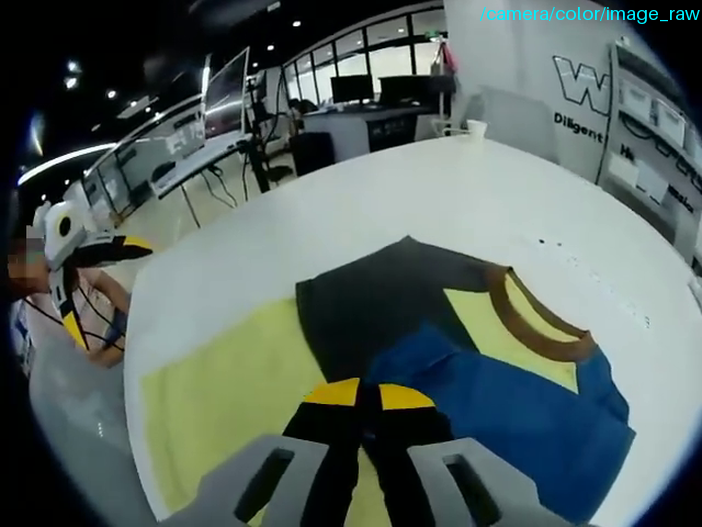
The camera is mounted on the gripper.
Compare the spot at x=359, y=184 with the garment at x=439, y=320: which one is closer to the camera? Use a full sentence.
Of the two, the spot at x=359, y=184 and the garment at x=439, y=320, the one nearest the camera is the garment at x=439, y=320.
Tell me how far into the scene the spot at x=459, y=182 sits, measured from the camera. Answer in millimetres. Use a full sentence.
The image puts the spot at x=459, y=182 at a depth of 398 millimetres.
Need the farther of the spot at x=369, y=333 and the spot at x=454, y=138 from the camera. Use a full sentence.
Ranking the spot at x=369, y=333 and the spot at x=454, y=138 by depth, the farther comes out as the spot at x=454, y=138.
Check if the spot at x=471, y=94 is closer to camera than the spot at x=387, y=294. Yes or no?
No.
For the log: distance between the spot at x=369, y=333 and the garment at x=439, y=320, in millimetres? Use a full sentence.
The actual distance between the spot at x=369, y=333 and the garment at x=439, y=320 is close to 62 millimetres.
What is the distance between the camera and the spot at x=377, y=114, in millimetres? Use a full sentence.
The range from the camera to the spot at x=377, y=114 is 1671 millimetres.
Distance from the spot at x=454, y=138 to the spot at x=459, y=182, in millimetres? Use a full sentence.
The direct distance between the spot at x=459, y=182 and the spot at x=454, y=138 works out to 446 millimetres.
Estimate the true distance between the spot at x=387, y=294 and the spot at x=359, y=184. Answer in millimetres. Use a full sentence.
Between the spot at x=387, y=294 and the spot at x=359, y=184, the distance is 277 millimetres.
